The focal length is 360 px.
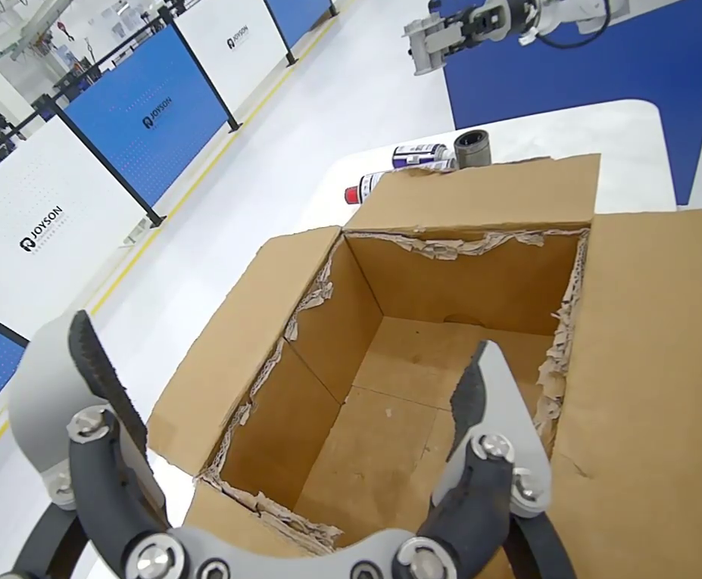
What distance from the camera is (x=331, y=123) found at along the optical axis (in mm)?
2951

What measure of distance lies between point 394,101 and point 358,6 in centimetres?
350.4

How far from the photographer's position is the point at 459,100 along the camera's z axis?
1.171 metres

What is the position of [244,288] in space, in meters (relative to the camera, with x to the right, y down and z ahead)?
(-0.126, -0.002, 0.423)

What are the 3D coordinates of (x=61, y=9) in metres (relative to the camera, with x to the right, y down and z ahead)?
(-5.175, -5.182, 5.921)

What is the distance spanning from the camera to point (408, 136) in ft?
7.699

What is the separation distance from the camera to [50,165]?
2.247 m

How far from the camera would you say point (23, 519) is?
1325 millimetres

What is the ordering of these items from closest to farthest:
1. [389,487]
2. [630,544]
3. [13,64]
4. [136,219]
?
[630,544] < [389,487] < [136,219] < [13,64]

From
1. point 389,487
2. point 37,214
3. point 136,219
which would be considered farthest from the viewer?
point 136,219

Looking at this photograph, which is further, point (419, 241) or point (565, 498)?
point (419, 241)

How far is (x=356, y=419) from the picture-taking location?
1.406 feet

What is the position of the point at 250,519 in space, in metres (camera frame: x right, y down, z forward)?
(-0.069, 0.163, 0.233)

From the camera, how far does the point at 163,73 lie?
3.037 meters

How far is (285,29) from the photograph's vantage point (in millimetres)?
4382

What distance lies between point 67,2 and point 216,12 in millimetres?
5160

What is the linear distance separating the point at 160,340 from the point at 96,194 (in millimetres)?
1493

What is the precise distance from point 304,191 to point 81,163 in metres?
1.698

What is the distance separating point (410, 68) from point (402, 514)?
132.75 inches

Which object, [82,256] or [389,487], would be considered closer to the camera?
[389,487]

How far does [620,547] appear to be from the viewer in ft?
0.547

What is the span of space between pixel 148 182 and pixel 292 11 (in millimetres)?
3011

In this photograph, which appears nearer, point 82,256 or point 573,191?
point 573,191
